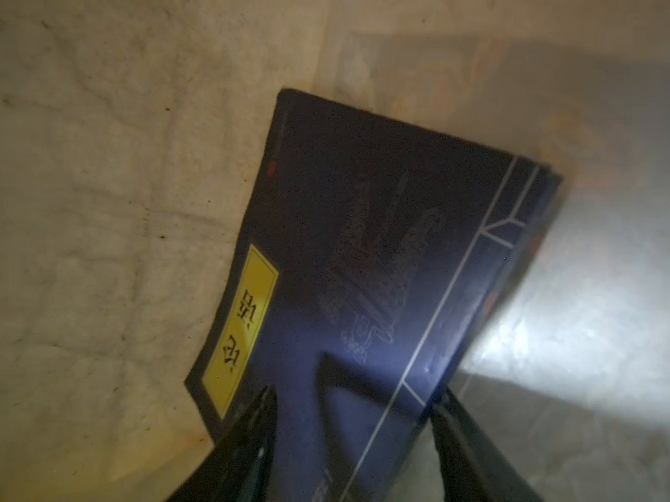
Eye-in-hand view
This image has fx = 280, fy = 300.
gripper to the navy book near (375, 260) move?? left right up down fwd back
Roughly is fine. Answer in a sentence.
You'd move 1 cm to the right, 4 cm up and 3 cm forward.
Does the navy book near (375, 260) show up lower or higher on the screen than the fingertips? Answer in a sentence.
In the image, the navy book near (375, 260) appears higher than the fingertips.
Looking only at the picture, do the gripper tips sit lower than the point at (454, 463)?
No.
